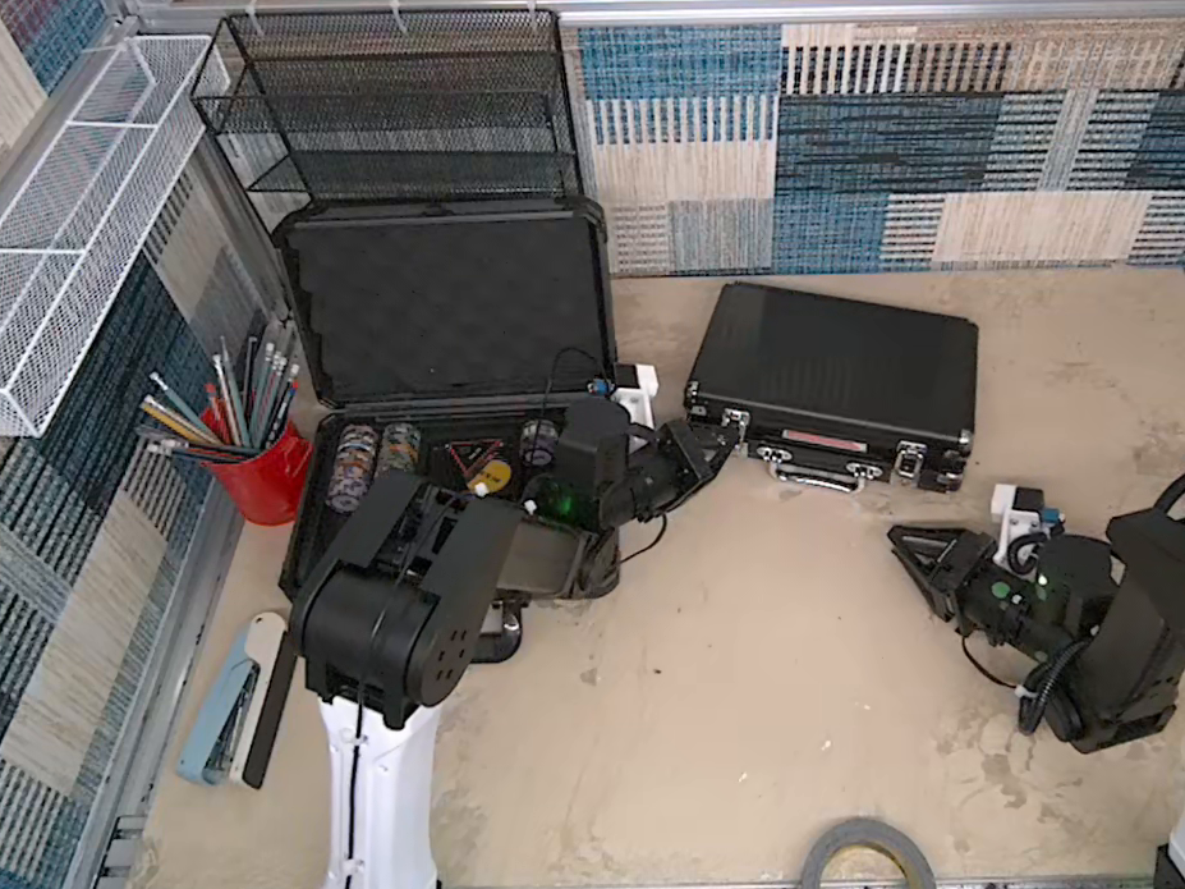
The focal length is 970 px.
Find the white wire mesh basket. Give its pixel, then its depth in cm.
(1, 356), 71.4 cm
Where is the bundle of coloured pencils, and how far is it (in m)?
(235, 415), 0.977 m
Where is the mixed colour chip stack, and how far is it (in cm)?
(349, 470), 100.5 cm
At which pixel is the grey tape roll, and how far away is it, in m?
(857, 832), 0.796 m
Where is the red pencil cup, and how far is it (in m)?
(267, 482), 0.947 m
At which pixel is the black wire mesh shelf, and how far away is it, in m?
(330, 109), 1.069 m
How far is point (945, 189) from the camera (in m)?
1.183
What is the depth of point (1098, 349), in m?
1.163
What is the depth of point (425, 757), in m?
0.614
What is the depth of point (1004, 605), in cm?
85.5
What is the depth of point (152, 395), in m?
0.921
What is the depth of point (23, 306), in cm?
74.5
